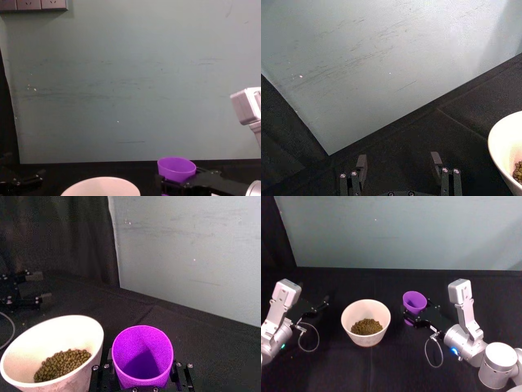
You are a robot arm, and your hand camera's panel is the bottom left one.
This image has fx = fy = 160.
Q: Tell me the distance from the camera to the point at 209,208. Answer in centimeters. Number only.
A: 55.5
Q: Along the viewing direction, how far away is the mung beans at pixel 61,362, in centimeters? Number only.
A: 26.8
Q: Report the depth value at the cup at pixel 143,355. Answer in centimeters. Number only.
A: 16.5
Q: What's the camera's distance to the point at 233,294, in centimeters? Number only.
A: 61.8
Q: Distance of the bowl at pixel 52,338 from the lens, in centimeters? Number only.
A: 28.0
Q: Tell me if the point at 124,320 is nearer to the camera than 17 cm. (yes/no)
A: No.
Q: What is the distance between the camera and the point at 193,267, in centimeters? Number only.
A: 67.1
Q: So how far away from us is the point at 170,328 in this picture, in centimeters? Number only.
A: 35.5
